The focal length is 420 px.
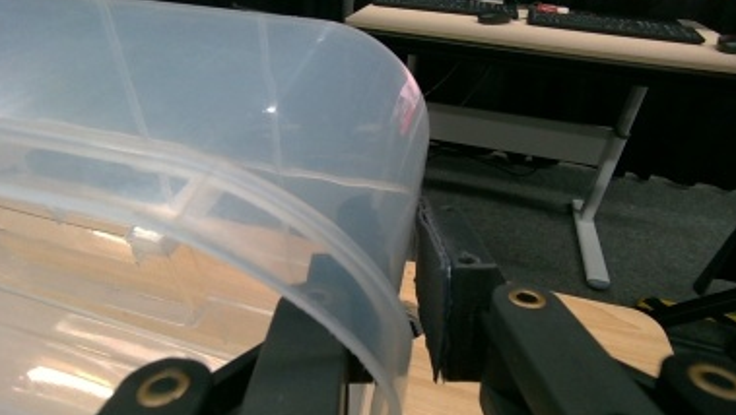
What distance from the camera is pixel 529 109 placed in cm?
178.5

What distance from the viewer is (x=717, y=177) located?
1906 mm

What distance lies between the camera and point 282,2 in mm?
1666

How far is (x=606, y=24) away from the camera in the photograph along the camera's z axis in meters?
1.141

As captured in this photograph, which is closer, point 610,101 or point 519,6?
point 519,6

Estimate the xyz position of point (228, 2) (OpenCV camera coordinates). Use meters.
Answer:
(-0.486, -0.712, 1.439)

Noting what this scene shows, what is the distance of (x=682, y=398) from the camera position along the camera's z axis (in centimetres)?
5.3

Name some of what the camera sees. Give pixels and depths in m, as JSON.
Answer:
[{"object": "desk", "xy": [573, 41], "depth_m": 1.013}]

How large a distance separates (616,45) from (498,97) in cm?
77.3

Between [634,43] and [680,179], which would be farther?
[680,179]

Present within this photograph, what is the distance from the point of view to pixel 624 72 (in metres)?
0.944

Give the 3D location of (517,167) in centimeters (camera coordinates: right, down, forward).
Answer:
(70.6, -18.8, 200.2)

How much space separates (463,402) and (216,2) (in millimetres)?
1482

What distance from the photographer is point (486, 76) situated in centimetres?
174.2

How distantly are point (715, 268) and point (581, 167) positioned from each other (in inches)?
40.86

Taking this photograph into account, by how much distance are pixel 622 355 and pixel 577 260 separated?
3.980 feet

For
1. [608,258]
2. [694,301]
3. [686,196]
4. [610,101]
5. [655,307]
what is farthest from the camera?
[686,196]

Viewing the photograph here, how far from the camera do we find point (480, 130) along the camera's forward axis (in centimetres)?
161.4
